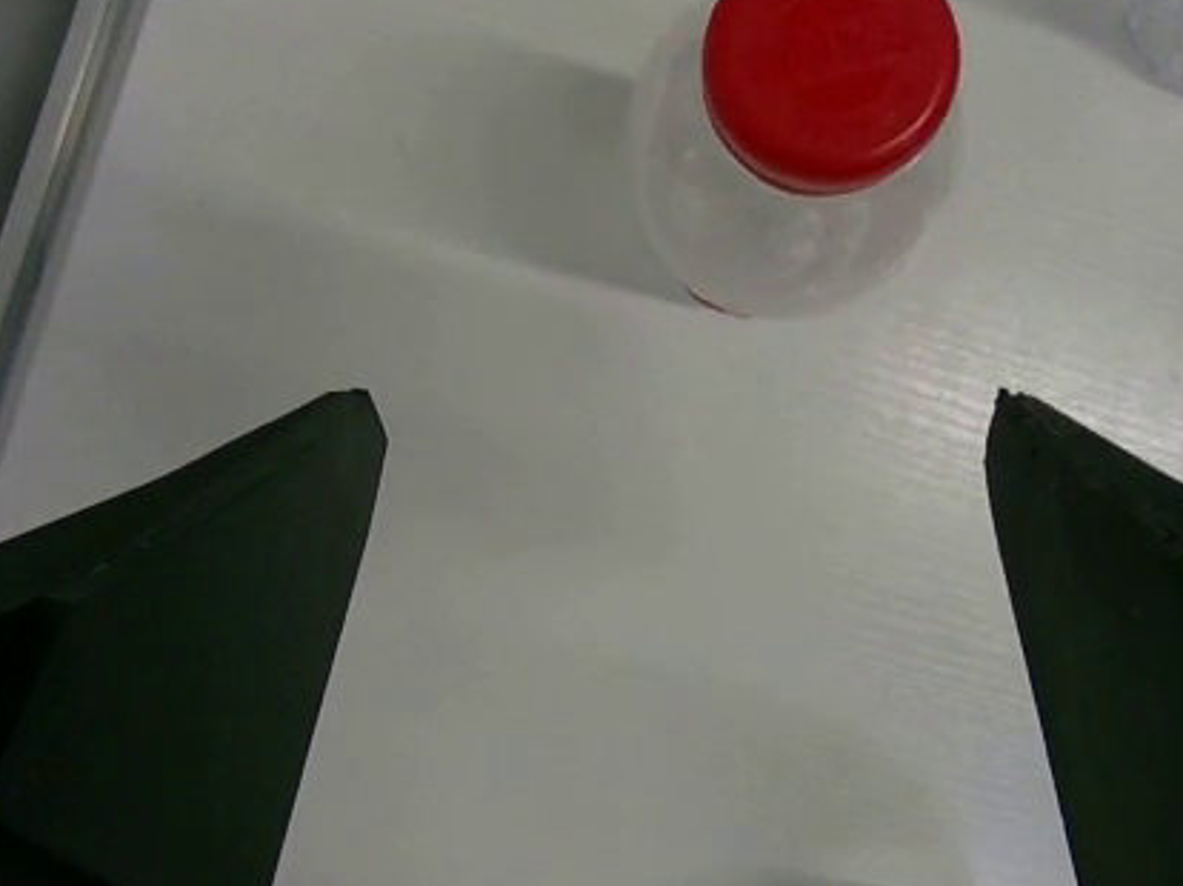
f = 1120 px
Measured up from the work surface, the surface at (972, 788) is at 0.0 cm.
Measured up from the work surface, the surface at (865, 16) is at 22.7 cm.
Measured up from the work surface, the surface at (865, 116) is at 22.5 cm.
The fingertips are 20.6 cm off the work surface.
